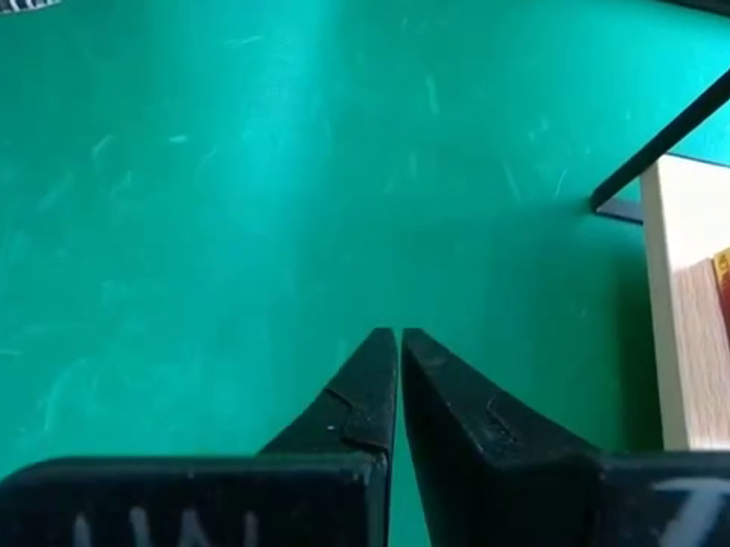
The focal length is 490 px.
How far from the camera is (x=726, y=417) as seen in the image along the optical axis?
17.2 centimetres

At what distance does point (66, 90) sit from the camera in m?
0.227

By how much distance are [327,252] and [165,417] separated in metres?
0.093

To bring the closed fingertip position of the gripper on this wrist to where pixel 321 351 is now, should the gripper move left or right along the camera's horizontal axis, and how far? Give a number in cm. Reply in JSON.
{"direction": "left", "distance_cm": 2.8}

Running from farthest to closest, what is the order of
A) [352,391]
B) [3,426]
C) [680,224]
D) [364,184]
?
[364,184] → [680,224] → [3,426] → [352,391]

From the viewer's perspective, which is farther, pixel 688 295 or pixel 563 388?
pixel 563 388

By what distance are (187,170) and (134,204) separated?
28 mm

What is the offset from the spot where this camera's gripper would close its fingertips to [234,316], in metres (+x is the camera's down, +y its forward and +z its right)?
(0.000, 0.093, -0.063)

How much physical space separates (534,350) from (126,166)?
19.8cm

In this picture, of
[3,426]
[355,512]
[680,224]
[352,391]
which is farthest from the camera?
[680,224]

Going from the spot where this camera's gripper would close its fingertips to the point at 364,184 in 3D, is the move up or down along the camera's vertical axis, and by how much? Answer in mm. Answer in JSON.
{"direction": "up", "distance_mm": 60}

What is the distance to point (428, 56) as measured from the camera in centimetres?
27.1

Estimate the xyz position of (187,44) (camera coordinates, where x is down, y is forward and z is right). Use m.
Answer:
(-0.116, 0.248, -0.090)

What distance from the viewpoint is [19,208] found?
0.203 metres

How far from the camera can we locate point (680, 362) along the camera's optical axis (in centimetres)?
17.8

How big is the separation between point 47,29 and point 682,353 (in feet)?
1.030

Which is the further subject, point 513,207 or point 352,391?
point 513,207

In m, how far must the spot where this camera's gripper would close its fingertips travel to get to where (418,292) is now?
0.111

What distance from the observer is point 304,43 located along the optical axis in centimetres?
26.1

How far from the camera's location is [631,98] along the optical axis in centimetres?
28.4

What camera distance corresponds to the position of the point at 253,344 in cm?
19.9

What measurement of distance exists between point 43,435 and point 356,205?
0.503 feet

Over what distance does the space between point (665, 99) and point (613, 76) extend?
0.108 ft

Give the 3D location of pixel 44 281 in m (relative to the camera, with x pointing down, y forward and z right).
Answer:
(0.003, 0.194, -0.128)

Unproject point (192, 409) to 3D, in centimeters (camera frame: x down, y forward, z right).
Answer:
(5.1, 18.6, -6.5)

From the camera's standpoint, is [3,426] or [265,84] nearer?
[3,426]

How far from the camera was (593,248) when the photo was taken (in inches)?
9.53
